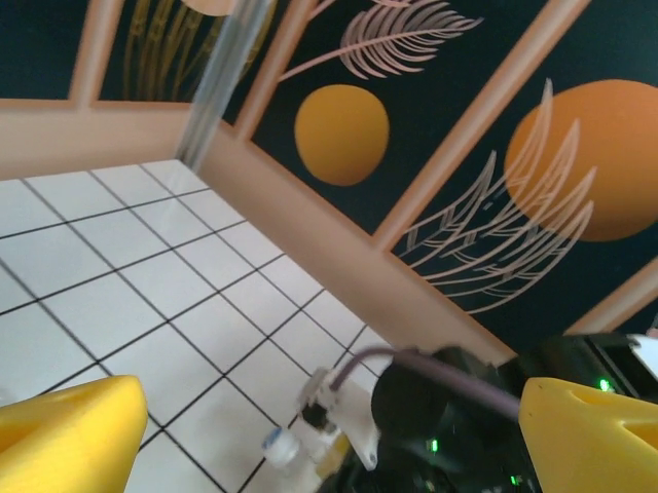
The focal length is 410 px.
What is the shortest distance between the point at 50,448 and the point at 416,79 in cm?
68.3

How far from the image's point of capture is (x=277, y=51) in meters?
0.73

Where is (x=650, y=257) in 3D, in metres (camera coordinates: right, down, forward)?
(0.471, 0.012, 0.587)

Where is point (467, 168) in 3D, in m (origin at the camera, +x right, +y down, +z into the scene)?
(0.227, -0.129, 0.656)

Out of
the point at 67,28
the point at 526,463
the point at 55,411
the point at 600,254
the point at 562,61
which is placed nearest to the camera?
the point at 55,411

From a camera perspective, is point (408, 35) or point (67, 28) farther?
point (408, 35)

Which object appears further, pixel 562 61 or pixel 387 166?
pixel 387 166

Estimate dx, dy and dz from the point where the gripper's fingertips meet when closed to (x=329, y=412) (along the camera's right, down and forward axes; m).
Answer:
(0.000, 0.091, 0.217)

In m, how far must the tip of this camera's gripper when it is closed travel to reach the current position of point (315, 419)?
0.24

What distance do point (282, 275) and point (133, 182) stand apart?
0.981 feet

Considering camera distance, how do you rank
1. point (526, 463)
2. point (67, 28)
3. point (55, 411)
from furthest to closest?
1. point (67, 28)
2. point (526, 463)
3. point (55, 411)

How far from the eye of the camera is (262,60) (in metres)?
0.74

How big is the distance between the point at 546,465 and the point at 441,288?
0.66 m

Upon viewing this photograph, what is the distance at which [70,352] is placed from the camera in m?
0.42

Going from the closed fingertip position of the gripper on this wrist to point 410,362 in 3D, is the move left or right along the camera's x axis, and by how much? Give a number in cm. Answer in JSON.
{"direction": "right", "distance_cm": 5.0}

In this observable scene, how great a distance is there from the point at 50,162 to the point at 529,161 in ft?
2.37

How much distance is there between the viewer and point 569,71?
0.56m

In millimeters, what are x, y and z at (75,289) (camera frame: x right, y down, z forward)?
(-298, 48, 478)

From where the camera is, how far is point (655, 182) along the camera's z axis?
558mm

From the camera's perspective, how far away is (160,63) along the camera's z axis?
0.65m

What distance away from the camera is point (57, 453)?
0.06 metres

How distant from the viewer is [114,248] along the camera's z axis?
1.828 feet

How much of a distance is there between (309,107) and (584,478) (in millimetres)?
730

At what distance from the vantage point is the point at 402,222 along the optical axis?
0.73 metres

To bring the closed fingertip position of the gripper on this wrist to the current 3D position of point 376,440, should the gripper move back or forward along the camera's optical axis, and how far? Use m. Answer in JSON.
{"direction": "forward", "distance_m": 0.212}

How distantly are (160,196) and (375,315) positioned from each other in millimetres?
451

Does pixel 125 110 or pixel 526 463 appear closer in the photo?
pixel 526 463
